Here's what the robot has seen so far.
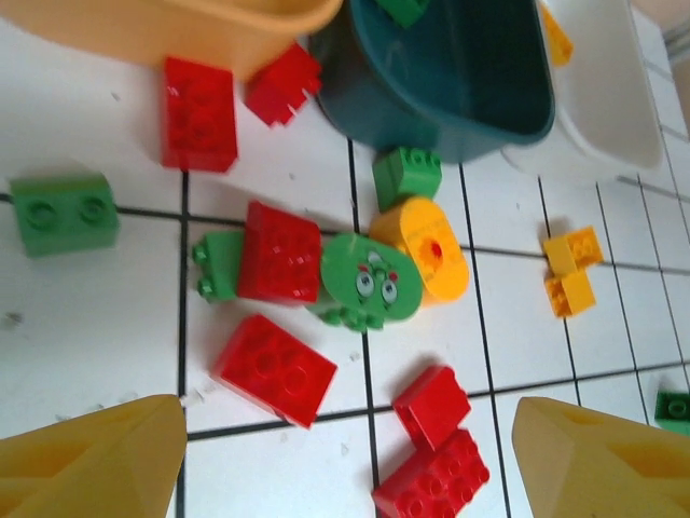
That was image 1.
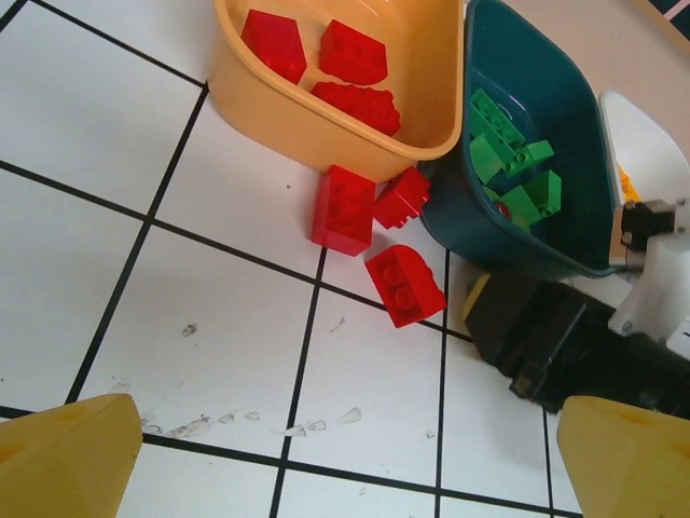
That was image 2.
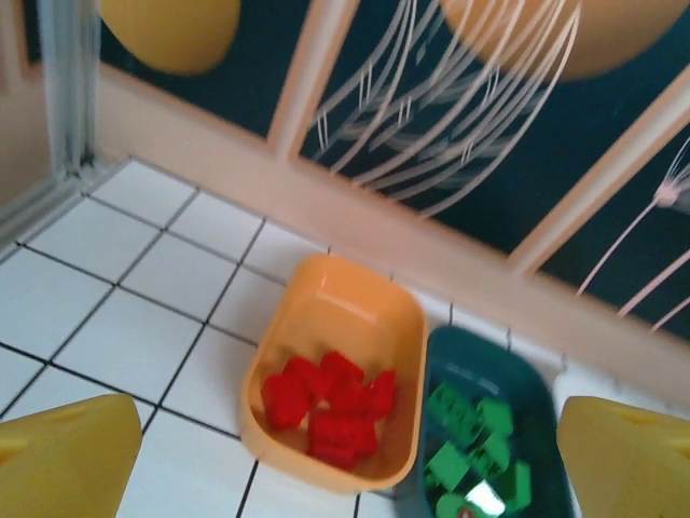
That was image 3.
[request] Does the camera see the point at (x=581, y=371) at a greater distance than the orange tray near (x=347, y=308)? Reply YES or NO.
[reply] YES
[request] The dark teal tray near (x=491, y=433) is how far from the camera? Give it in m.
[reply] 0.464 m
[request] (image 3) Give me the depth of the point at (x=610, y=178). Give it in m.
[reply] 0.477 m
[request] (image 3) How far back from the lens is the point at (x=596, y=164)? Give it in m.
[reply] 0.470 m
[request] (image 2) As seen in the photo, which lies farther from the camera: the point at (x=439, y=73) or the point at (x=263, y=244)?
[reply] the point at (x=439, y=73)
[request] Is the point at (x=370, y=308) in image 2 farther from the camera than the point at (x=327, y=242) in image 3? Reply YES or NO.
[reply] NO
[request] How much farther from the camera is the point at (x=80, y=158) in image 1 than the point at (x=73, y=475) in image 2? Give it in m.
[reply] 0.114 m
